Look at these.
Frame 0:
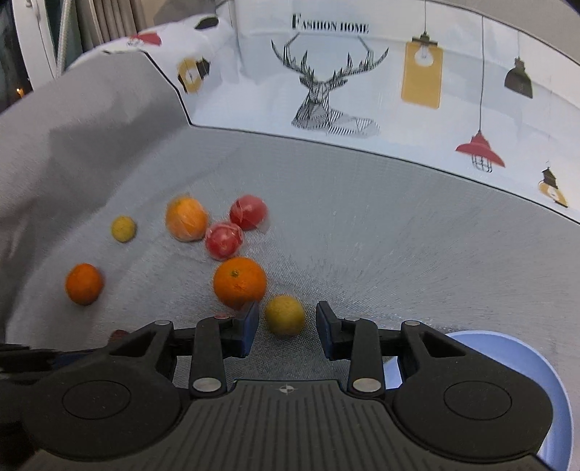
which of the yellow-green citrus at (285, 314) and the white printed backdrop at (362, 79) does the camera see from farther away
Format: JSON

{"value": "white printed backdrop"}

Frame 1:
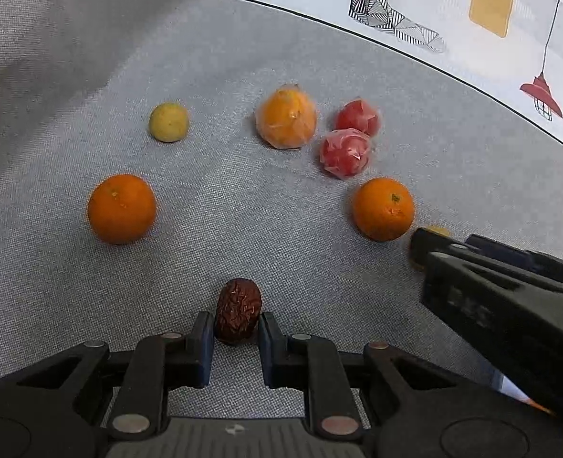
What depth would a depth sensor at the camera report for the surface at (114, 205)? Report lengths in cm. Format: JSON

{"value_cm": 16.8}

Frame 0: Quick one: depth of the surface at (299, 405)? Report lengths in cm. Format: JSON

{"value_cm": 5.0}

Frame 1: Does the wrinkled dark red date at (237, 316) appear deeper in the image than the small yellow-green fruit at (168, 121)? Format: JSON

{"value": false}

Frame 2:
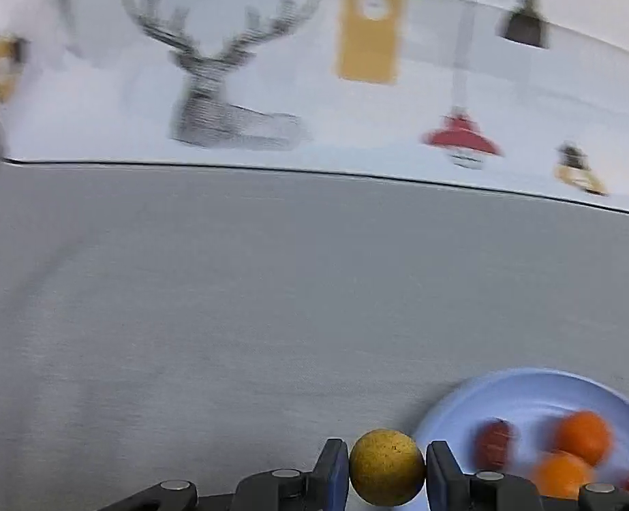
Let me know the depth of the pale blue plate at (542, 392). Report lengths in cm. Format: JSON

{"value_cm": 27.9}

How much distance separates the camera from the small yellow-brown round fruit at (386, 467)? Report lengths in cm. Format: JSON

{"value_cm": 13.1}

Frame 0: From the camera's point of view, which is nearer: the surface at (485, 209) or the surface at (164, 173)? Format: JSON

{"value": "surface at (485, 209)"}

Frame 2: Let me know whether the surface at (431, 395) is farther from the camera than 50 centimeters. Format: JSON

{"value": false}

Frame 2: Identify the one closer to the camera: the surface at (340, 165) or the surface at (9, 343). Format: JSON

{"value": "surface at (9, 343)"}

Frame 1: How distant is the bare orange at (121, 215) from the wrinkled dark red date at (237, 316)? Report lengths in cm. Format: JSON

{"value_cm": 8.0}

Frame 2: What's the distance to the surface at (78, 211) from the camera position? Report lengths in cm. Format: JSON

{"value_cm": 36.5}

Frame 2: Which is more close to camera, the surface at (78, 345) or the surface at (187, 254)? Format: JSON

{"value": "surface at (78, 345)"}

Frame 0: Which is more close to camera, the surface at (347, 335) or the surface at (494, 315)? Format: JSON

{"value": "surface at (347, 335)"}

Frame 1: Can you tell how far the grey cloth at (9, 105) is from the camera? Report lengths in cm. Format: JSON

{"value_cm": 14.9}

